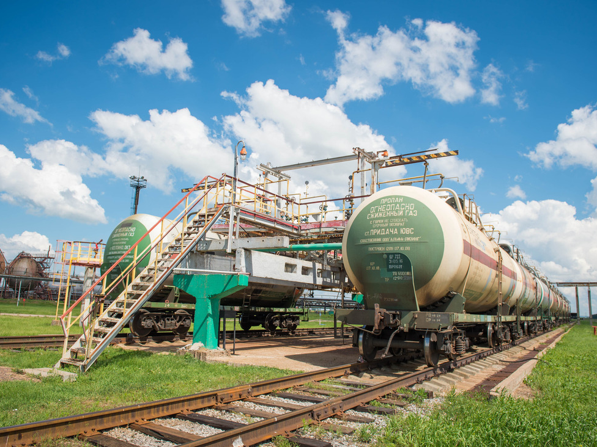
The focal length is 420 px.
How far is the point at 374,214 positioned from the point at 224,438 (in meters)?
6.05

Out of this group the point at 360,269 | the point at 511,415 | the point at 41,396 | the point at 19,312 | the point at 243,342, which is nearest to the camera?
the point at 511,415

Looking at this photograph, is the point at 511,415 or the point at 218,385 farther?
the point at 218,385

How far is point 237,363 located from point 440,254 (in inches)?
221

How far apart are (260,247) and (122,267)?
5.49 m

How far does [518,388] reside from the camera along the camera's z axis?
27.7 ft

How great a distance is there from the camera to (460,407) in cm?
571

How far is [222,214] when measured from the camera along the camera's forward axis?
13198 millimetres

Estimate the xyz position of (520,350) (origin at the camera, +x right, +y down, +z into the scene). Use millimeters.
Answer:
(8054, 4603, 15281)

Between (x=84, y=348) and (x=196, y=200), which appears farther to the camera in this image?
(x=196, y=200)

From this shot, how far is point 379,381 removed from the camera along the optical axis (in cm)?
816

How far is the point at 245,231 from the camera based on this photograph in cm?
1514

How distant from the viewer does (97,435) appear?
182 inches

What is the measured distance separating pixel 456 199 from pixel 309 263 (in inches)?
251

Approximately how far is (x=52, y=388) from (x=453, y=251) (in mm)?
7702

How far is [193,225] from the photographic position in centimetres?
1301

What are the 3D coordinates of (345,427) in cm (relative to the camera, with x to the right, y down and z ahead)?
(58, 252, 519)

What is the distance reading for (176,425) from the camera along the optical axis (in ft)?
16.7

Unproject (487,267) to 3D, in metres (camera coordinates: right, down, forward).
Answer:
(4.80, 1.13, 10.72)

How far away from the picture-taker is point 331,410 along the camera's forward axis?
5.60 meters

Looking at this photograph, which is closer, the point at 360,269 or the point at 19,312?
the point at 360,269

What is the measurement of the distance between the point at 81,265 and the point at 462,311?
1600cm

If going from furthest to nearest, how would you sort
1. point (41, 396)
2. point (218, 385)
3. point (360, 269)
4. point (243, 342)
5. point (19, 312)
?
point (19, 312) > point (243, 342) > point (360, 269) > point (218, 385) > point (41, 396)
